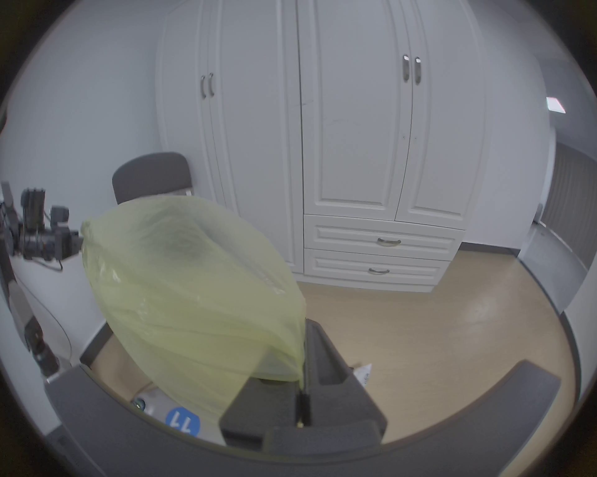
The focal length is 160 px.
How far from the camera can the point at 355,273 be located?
817 mm

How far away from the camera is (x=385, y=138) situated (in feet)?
1.560

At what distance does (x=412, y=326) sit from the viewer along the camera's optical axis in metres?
0.640

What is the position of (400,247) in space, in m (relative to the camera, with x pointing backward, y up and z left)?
(-0.680, -0.039, -0.475)

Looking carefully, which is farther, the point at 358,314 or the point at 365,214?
the point at 358,314

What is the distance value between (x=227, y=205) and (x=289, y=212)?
326 millimetres

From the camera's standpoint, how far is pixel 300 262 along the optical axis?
2.828 ft

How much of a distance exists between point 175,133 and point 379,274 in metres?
1.298

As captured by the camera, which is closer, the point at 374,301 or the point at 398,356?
the point at 398,356

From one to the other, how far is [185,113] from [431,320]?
1.608m

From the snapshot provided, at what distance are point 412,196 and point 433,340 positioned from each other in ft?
2.252

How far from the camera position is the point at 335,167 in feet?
1.883

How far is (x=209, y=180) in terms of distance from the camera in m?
0.712

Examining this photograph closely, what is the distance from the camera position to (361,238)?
2.303ft

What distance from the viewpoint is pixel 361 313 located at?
0.744 m

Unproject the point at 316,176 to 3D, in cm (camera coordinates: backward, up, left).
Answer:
(-60.9, 24.5, -6.9)

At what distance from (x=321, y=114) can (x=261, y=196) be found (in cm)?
41.4

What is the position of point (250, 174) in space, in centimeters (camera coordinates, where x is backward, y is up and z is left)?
(-65.9, 27.9, 20.8)

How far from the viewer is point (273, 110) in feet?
1.639

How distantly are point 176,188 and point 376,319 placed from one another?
118.3 centimetres

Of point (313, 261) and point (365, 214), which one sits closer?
point (365, 214)
